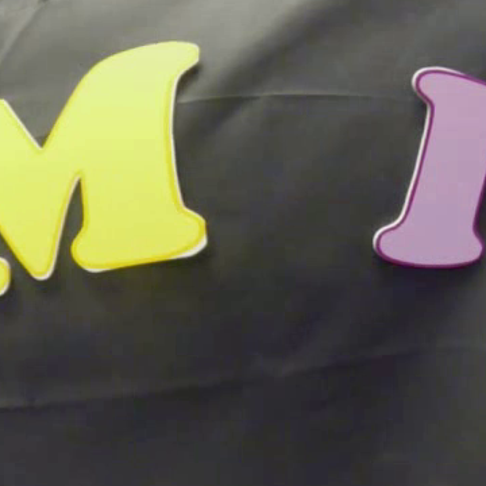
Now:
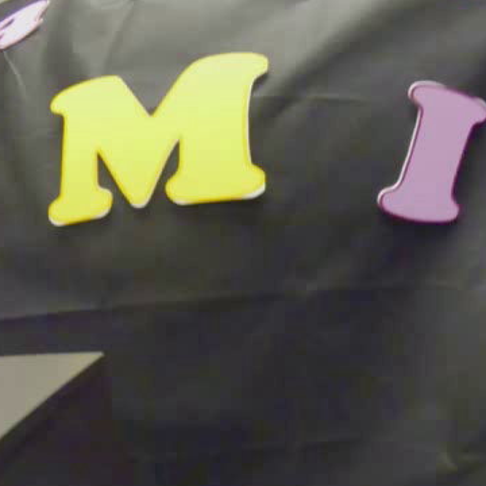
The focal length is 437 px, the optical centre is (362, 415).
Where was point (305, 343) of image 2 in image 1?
[287, 434]
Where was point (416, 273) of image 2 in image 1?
[426, 335]
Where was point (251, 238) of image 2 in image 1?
[202, 306]
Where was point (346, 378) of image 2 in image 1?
[341, 469]
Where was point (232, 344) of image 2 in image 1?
[195, 440]
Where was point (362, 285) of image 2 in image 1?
[355, 358]
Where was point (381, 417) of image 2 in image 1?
out of view
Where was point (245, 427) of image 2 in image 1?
out of view
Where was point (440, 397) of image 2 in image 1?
[457, 481]
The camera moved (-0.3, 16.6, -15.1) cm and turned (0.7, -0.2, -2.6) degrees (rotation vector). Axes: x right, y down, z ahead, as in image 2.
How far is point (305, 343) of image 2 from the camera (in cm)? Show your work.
Same point in image 1: (287, 434)
Lens distortion: too large to triangulate
Depth ≈ 70.4 cm
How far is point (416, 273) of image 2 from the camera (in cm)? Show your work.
Same point in image 1: (426, 335)
Lens distortion: too large to triangulate
Depth ≈ 66.6 cm
